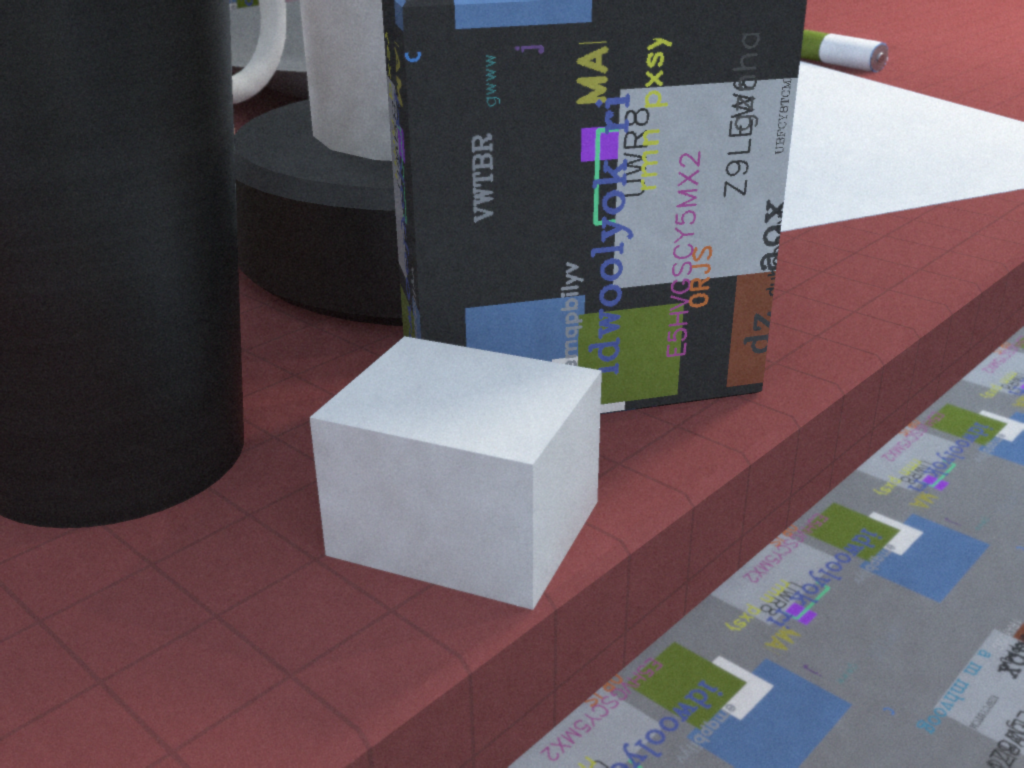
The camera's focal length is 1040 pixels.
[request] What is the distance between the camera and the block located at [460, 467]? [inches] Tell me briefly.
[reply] Roughly 6.1 in from the viewpoint.
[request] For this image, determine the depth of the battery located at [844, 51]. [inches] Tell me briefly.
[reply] Estimated at 20.7 in.
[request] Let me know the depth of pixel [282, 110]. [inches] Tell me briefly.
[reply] Estimated at 12.2 in.
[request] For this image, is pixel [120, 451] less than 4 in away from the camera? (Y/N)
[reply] N.
